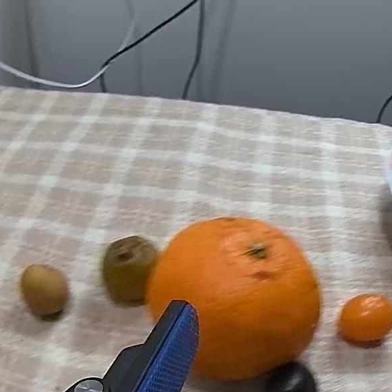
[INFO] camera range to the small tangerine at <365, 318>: 179mm
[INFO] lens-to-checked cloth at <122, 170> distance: 283mm
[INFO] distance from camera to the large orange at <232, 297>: 148mm
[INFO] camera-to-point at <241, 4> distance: 441mm
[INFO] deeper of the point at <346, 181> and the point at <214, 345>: The point at <346, 181>
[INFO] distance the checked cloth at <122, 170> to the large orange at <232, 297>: 159mm
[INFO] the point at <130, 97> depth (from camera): 354mm
